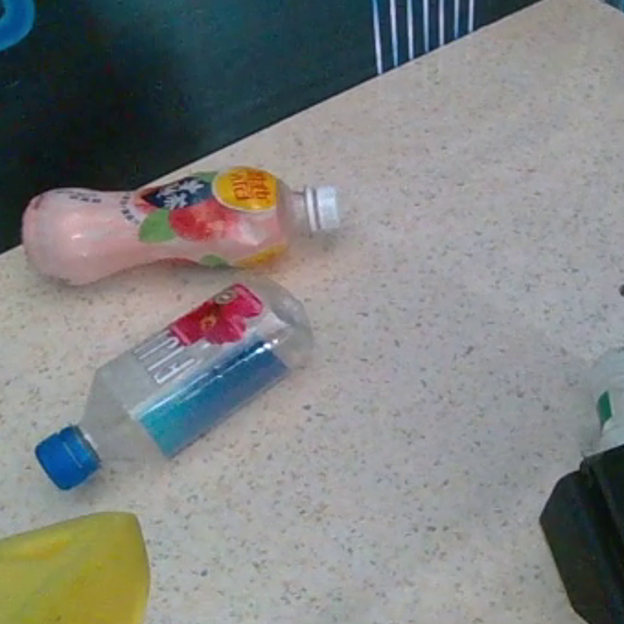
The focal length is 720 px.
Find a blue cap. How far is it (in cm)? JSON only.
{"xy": [69, 457], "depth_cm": 37.7}
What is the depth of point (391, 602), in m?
0.362
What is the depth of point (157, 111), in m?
0.542
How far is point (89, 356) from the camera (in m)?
0.467
